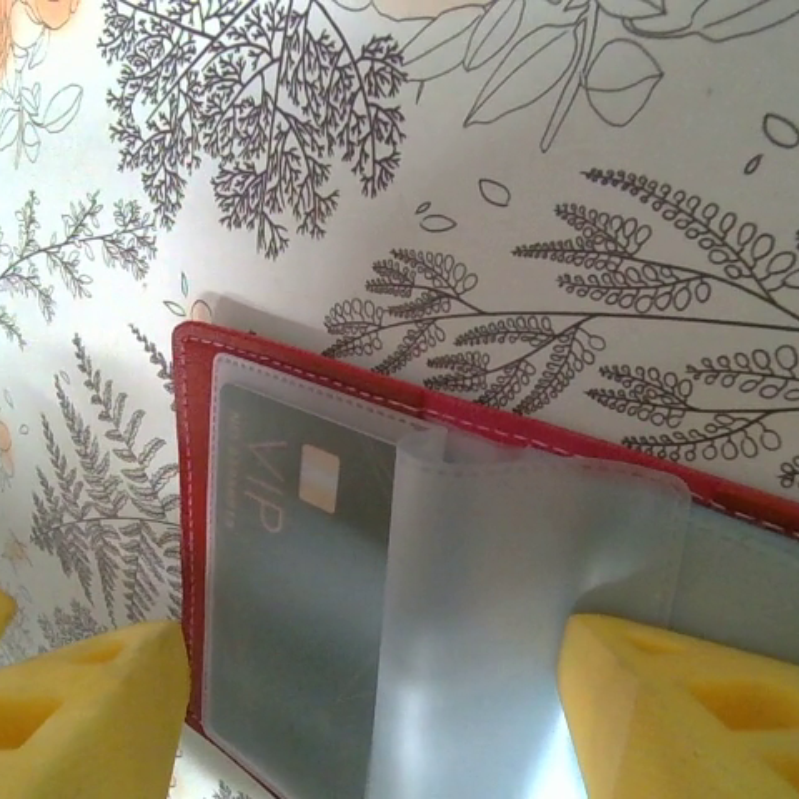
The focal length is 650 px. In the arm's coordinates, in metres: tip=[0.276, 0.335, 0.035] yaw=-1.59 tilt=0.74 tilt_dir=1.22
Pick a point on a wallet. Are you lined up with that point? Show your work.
Wallet: at (395, 541)
Where the gripper would land if lowered straight down: (426, 612)
Gap right in the picture ≈ -0.007 m
Gap up in the picture ≈ 0.010 m
Picture right, in the arm's axes = (cos(yaw), sin(yaw)) = (cos(-1.59), sin(-1.59)) = (-0.019, -1.000)
Picture up, in the arm's axes = (-sin(yaw), cos(yaw)) = (1.000, -0.019)
Move = gap right × picture right + gap up × picture up = -0.007 × (-0.019, -1.000) + 0.010 × (1.000, -0.019) = (0.010, 0.007) m
Target = tip + move = (0.276, 0.335) + (0.010, 0.007) = (0.286, 0.342) m
Distance to move = √(0.010² + 0.007²) = 0.012 m
Lined up (within 0.02 m)? 0.012 < 0.02, so yes
